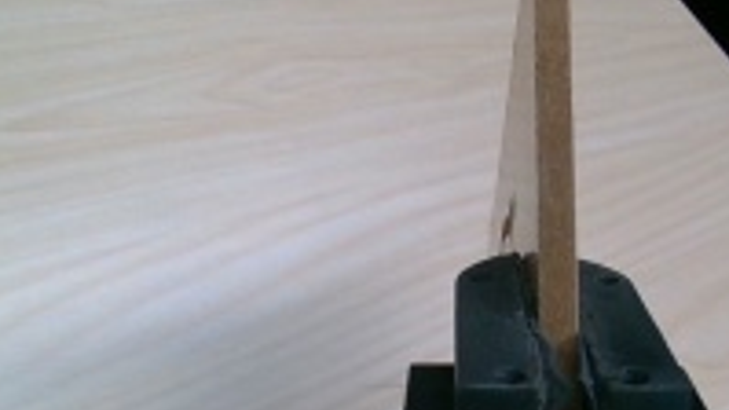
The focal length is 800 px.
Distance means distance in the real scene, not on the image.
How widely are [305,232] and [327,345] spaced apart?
0.05 metres

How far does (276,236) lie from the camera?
29.4 centimetres

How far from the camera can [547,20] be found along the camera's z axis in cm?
9.9

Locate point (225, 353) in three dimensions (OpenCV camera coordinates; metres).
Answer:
(-0.044, 0.048, 0.259)

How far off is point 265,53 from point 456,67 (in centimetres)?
9.6

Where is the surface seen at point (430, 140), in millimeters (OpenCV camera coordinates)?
(30, -28, 355)

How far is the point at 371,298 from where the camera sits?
0.29 m

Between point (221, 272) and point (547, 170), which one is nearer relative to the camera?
point (547, 170)

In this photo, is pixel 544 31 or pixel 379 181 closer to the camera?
pixel 544 31

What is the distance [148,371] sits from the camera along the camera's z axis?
24.7cm

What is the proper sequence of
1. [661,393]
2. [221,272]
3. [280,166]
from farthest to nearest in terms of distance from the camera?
[280,166]
[221,272]
[661,393]

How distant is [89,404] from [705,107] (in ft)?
1.24

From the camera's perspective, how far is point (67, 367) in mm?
240

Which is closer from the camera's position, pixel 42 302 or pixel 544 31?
pixel 544 31

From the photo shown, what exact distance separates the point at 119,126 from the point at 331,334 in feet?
0.35

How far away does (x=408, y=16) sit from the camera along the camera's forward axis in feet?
1.32

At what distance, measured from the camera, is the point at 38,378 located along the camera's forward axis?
23.5 cm

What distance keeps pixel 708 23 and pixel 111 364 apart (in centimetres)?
54.4

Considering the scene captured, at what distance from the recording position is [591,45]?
451 mm

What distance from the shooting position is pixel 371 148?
0.34 meters

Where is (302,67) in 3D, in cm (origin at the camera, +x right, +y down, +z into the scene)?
(-2.5, -5.8, 35.2)

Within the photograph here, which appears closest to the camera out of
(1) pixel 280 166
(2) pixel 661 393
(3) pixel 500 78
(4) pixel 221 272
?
(2) pixel 661 393

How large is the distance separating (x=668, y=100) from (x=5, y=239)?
34.9cm
